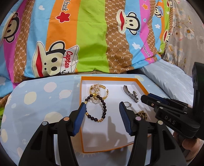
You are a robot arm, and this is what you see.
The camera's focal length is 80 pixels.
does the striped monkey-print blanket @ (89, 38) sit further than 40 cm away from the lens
nope
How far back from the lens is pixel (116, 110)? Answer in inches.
about 7.6 in
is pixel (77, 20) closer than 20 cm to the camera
nope
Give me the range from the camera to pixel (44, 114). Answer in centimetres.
about 14.0 cm
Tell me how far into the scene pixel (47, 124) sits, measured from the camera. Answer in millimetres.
about 61 mm
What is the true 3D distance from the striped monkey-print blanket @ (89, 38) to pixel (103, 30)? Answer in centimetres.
about 8.7 cm
